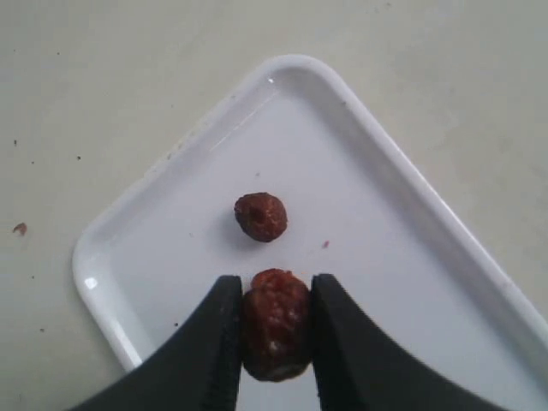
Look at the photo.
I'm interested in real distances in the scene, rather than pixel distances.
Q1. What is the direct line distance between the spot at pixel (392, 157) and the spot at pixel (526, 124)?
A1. 5.6 cm

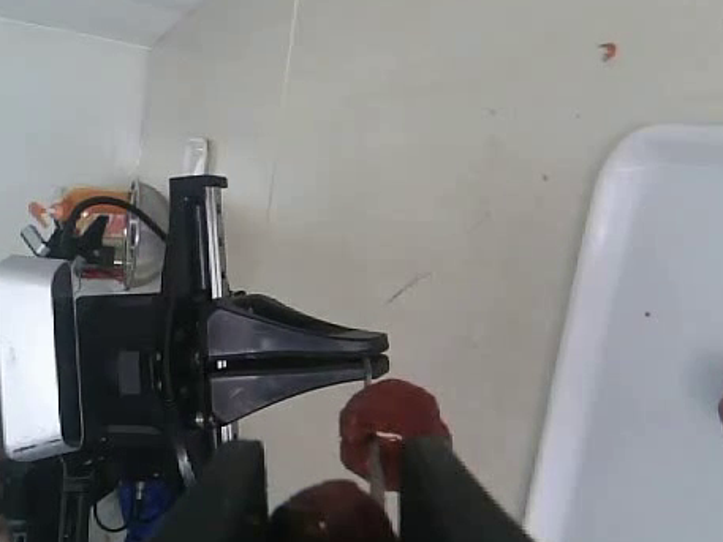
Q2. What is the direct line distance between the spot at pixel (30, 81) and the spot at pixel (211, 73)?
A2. 75.7 cm

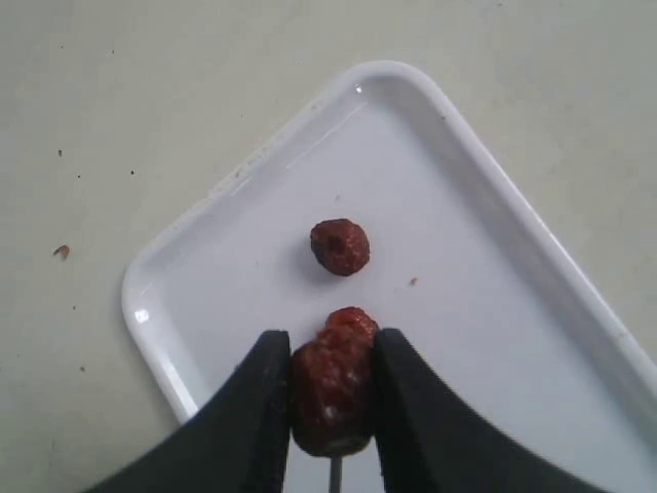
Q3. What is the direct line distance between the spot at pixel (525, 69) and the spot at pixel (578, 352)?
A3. 11.4 cm

